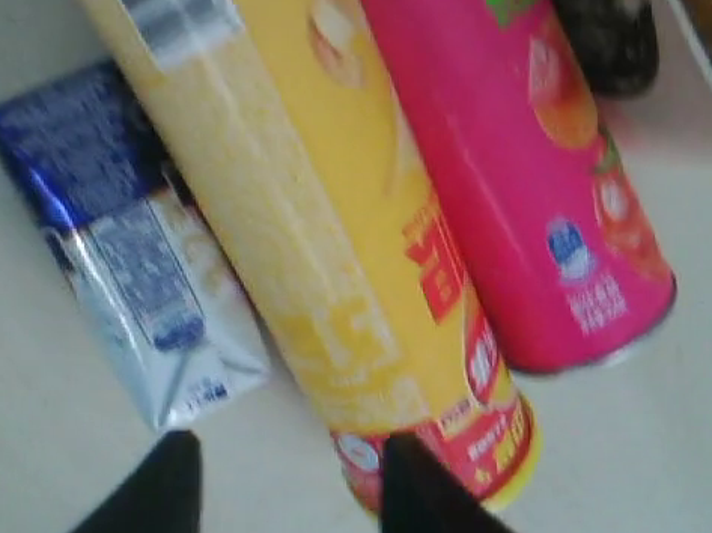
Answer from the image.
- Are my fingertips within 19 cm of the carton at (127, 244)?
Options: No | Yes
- Yes
